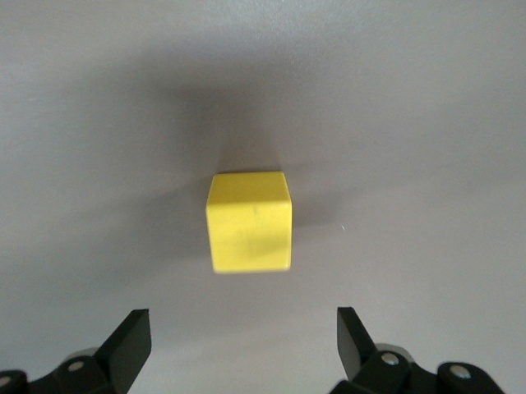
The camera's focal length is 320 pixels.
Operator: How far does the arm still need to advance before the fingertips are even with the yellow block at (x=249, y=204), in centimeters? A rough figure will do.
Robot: 3 cm
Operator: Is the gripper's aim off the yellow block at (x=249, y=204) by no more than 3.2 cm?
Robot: nope
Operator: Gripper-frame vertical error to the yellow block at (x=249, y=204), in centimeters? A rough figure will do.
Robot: up: 5 cm
